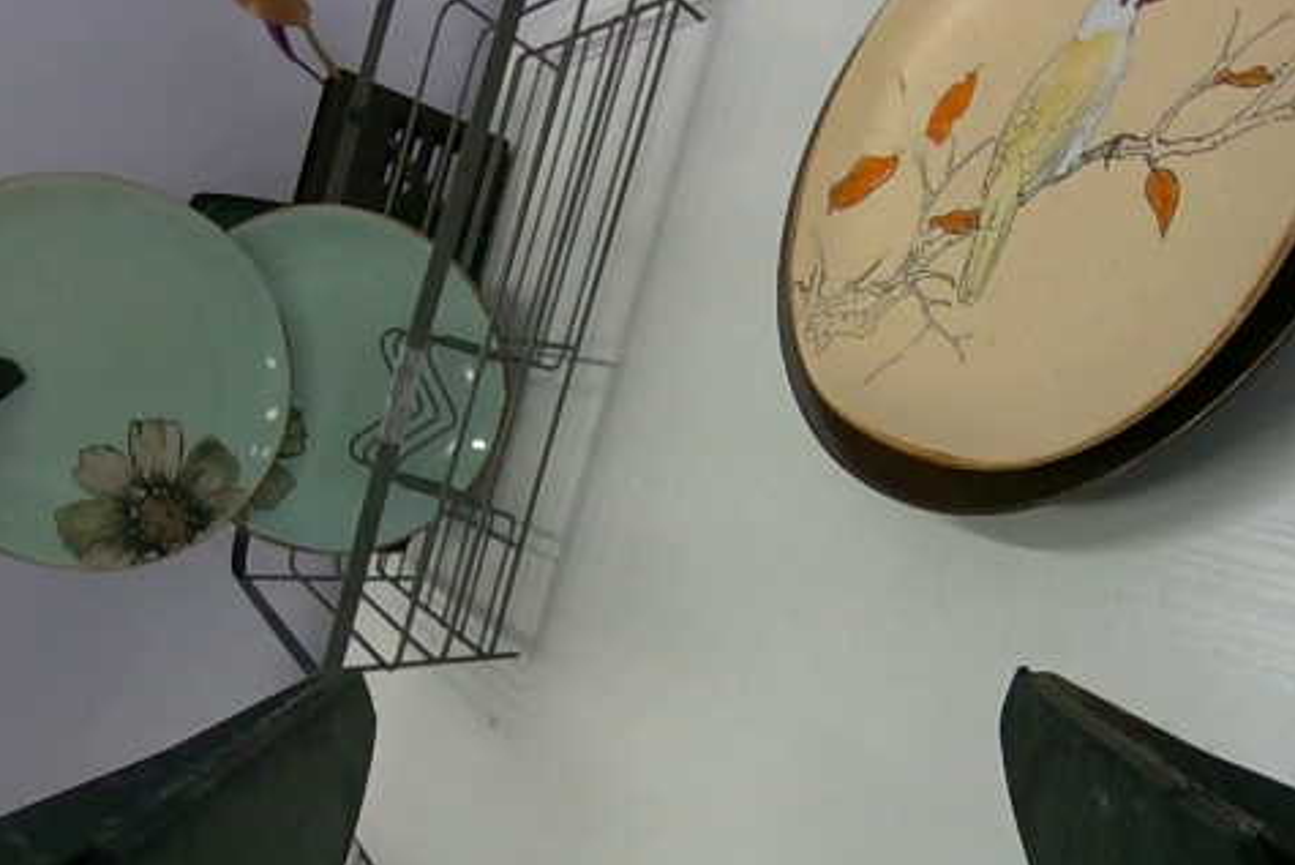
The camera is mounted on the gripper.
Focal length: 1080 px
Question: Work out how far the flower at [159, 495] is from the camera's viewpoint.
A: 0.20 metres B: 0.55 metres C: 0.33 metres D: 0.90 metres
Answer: B

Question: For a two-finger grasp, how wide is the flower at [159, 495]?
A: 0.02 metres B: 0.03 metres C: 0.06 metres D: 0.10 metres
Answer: C

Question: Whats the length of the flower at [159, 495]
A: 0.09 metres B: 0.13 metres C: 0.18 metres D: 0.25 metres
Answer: A

